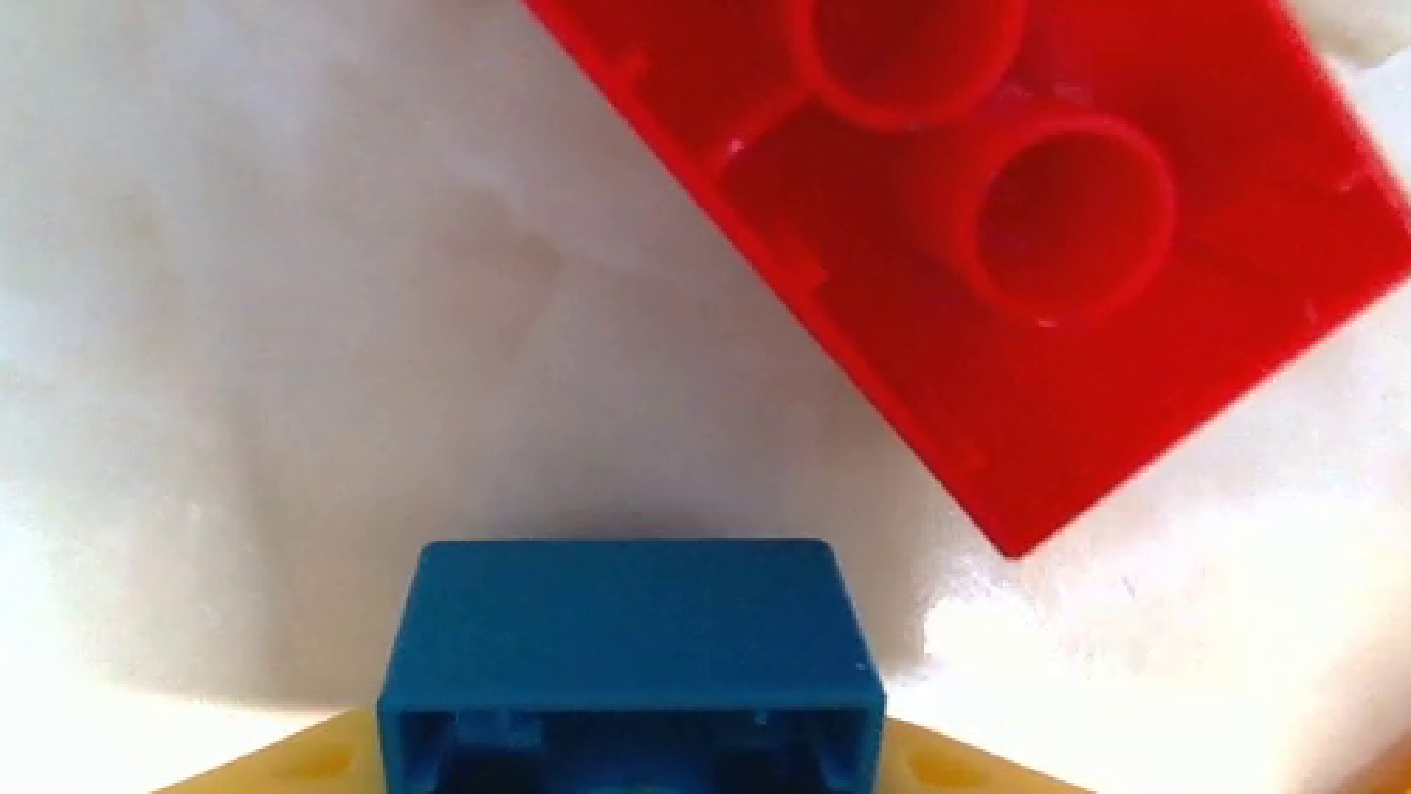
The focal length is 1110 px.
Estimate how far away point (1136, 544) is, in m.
0.098
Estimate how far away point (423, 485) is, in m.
0.095
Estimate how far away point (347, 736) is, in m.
0.084
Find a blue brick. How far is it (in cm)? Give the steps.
Location: (632, 727)
Edges: (390, 788), (871, 788)
Apparent span = 871 - 390 = 481 px
Physical span: about 3.2 cm
Depth = focal length * physical span / apparent span = 1110 * 3.2 / 481 = 7.4 cm
